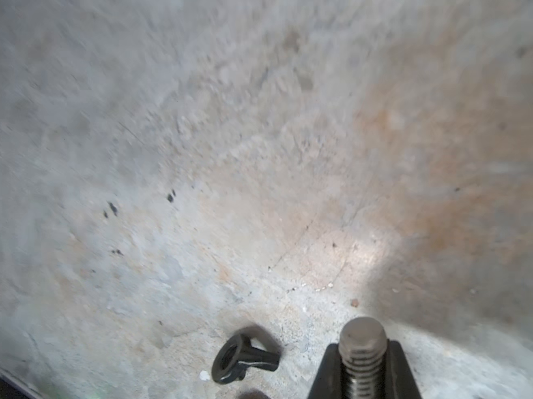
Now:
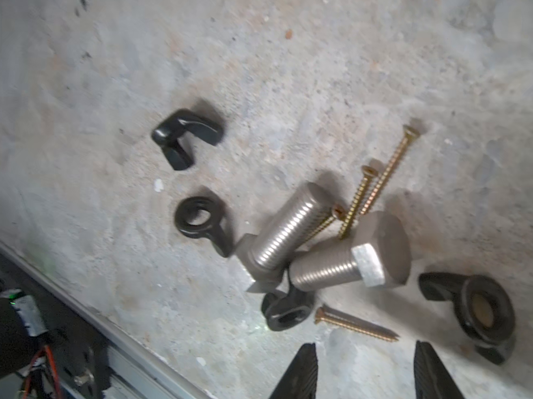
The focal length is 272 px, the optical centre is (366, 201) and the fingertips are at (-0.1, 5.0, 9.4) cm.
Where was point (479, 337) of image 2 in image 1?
out of view
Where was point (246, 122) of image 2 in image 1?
[306, 355]
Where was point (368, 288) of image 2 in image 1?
out of view
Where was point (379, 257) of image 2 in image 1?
out of view
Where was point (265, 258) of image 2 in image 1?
out of view
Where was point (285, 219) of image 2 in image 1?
out of view
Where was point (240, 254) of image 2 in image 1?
out of view
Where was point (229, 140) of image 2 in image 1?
[287, 363]
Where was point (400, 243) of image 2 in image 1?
out of view
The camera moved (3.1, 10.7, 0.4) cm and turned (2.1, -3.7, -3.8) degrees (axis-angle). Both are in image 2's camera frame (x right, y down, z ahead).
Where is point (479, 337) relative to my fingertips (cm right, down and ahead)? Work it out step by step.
Same point in image 1: out of view, so can't triangulate
Depth by eye ~ 8.4 cm
Right of the camera ~ 3.5 cm
Down from the camera ~ 3.9 cm
From the fingertips = (right, down, depth) - fingertips = (3.5, 3.9, 8.4) - (-0.1, 5.0, 9.4) = (3.6, -1.1, -1.0) cm
Between the fingers? maybe
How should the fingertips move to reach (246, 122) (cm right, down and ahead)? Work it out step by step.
Same point in image 1: (306, 355)
Lens distortion: small
Without the rotation = (306, 355) rotated by (-2.1, 3.7, 3.8) degrees = (313, 362)
Disparity in y = 362 - 122 = 240 px
Pixels from centre = 362 - 201 = 161 px
Depth = (focal length * move down - pixels from centre * move ahead) / disparity = (272 * 10.7 - 161 * 0.4) / 240 = (2910.4 - 64.4) / 240 = 2846 / 240 = 11.9 cm
Right of the camera ~ -5.2 cm
Down from the camera ~ -3.3 cm
From the fingertips = (right, down, depth) - fingertips = (-5.2, -3.3, 11.9) - (-0.1, 5.0, 9.4) = (-5.1, -8.3, 2.5) cm
Between the fingers? no
